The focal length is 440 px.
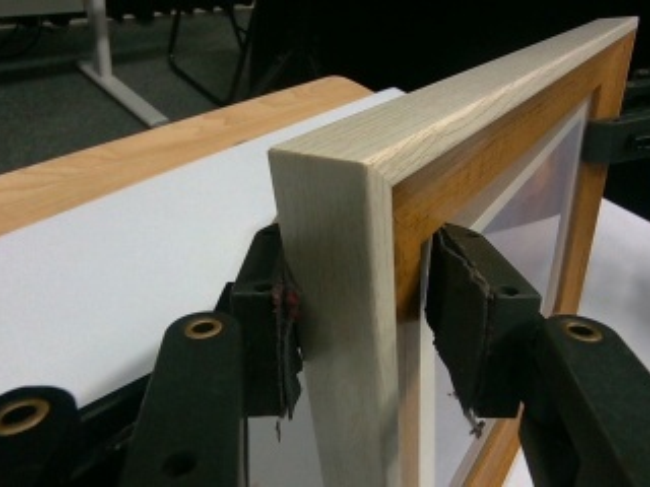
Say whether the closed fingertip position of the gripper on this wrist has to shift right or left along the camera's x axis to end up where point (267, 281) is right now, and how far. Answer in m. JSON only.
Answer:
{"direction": "left", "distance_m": 0.020}

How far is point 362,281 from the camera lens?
77 millimetres

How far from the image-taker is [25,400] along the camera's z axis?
2.28 inches

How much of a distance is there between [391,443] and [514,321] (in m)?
0.040

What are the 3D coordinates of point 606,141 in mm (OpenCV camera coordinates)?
(149, -54, 232)

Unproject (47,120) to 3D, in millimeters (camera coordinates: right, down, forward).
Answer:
(-876, -388, 1384)

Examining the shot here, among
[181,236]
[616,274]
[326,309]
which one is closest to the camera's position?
[326,309]

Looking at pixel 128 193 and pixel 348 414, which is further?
pixel 128 193

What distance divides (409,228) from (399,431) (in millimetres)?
44

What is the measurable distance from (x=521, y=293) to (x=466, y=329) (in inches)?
0.48

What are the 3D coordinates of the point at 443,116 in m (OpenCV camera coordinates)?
(0.024, -0.025, 0.088)

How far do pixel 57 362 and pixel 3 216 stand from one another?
0.477 ft

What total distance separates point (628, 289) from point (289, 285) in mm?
400

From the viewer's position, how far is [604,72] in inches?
9.02

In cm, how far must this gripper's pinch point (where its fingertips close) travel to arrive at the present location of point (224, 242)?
21.3

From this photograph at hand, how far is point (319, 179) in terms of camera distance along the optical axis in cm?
7.6

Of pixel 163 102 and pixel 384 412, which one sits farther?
pixel 163 102

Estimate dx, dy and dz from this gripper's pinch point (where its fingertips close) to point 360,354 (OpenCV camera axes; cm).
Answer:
(-0.3, 1.4, -2.8)

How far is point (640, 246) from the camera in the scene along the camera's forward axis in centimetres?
43.5

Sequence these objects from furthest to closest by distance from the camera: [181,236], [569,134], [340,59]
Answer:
[340,59], [181,236], [569,134]

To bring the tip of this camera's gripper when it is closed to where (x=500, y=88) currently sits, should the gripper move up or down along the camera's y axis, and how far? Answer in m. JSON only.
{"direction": "up", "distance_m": 0.047}

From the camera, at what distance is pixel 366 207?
7.1 cm

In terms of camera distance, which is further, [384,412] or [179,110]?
[179,110]

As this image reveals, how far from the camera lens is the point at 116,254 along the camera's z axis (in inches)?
11.06

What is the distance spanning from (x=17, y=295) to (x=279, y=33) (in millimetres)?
1427

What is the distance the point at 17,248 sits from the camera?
267 millimetres

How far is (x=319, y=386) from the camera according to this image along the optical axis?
0.317ft
